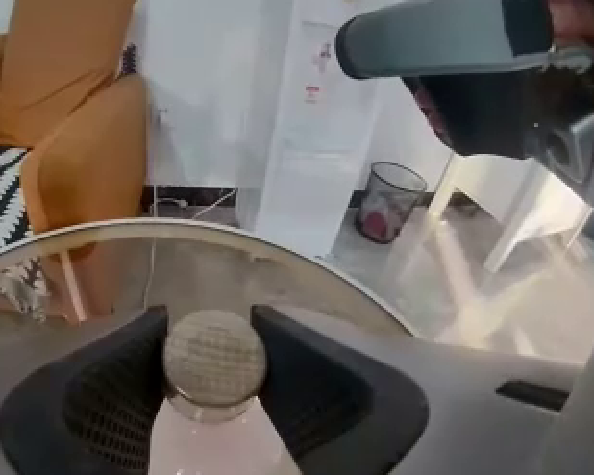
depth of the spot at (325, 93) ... 752mm.
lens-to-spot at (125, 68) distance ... 746mm.
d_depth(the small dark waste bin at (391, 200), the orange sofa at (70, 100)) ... 708mm.
